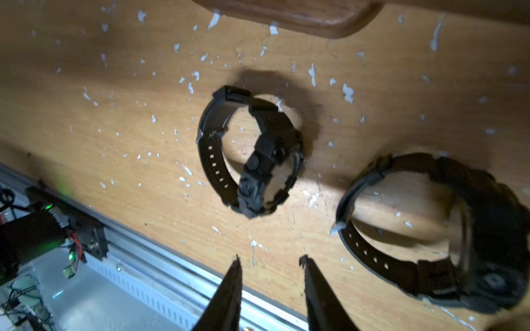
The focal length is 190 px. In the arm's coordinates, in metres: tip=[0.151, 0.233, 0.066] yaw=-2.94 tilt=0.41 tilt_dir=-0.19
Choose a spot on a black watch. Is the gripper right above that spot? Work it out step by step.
Black watch: at (254, 198)
Where the gripper would land: (297, 208)
Gap right in the picture ≈ -0.013 m
Gap up in the picture ≈ 0.029 m
Picture right, in the arm's axes = (cos(yaw), sin(yaw)) = (cos(-2.94), sin(-2.94)) = (-0.980, -0.200)
Picture up, in the arm's axes = (-sin(yaw), cos(yaw)) = (0.200, -0.980)
Move = gap right × picture right + gap up × picture up = -0.013 × (-0.980, -0.200) + 0.029 × (0.200, -0.980) = (0.019, -0.026) m
Goal = tip + move = (0.151, 0.233) + (0.019, -0.026) = (0.170, 0.207) m
Distance to move = √(0.019² + (-0.026)²) = 0.032 m
Lined up (within 0.02 m)? 0.032 ≥ 0.02, so no
